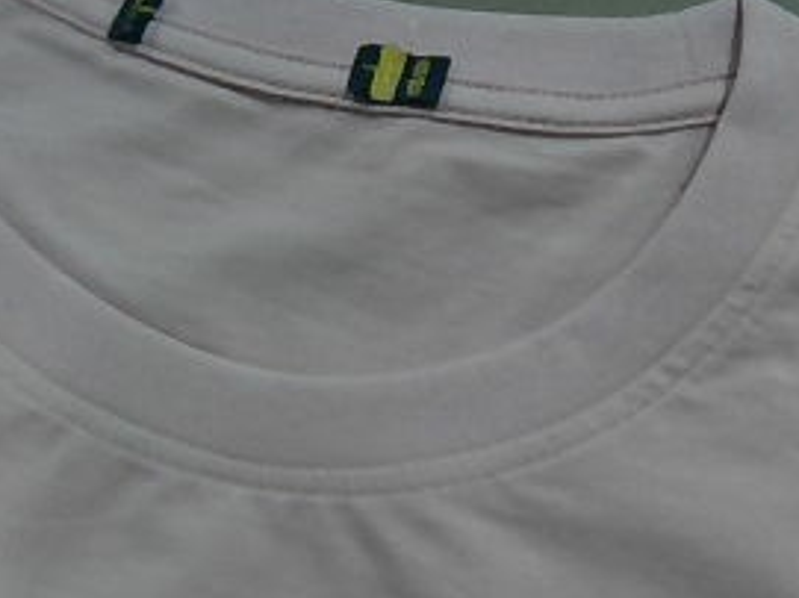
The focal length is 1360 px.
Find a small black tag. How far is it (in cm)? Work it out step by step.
Position in the image: (384, 78)
Endpoints: (351, 69), (444, 87)
Span in the image = sqrt((444 - 351)**2 + (87 - 69)**2) = 95 px
Actual span ~ 1.8 cm
Distance from the camera = focal length * actual span / span in the image = 1360 * 1.8 / 95 = 25.8 cm
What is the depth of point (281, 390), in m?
0.233
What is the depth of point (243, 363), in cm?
23.5
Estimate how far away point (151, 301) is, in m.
0.240
